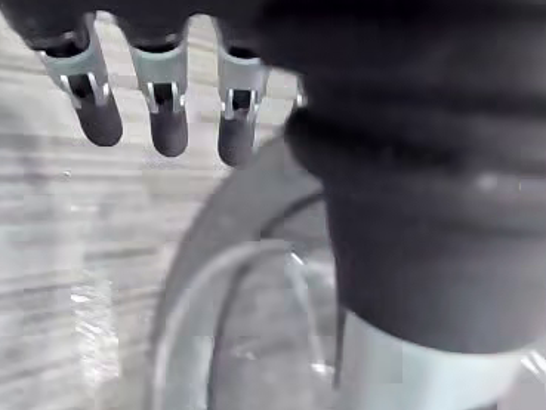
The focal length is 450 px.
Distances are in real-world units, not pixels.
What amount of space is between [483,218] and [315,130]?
0.080 feet

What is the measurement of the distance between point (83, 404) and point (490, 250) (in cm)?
65.4

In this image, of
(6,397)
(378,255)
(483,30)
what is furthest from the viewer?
(6,397)

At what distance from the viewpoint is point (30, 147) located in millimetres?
557

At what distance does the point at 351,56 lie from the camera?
5.4 cm

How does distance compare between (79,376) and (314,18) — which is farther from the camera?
(79,376)

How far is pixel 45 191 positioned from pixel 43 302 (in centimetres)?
14.7

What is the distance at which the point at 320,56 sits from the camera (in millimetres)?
57

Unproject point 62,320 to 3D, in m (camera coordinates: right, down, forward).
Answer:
(-0.285, 0.156, 0.568)

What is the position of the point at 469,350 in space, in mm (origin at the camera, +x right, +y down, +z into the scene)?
(32, 24, 76)

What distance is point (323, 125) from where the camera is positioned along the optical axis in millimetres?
65

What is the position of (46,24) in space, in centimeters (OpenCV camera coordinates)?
(-5.7, -4.5, 11.0)

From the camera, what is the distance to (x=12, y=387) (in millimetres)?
520

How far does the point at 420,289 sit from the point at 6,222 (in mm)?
582

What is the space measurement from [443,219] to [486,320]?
0.023 m

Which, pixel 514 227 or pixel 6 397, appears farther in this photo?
pixel 6 397

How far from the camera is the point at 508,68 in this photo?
0.050 m

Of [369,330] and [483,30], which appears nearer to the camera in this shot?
[483,30]

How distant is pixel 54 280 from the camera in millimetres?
563

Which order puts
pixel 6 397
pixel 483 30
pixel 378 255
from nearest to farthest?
1. pixel 483 30
2. pixel 378 255
3. pixel 6 397

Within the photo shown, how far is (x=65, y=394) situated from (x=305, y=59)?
64.4 cm

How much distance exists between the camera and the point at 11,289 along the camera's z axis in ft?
1.728

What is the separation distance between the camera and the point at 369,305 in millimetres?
78
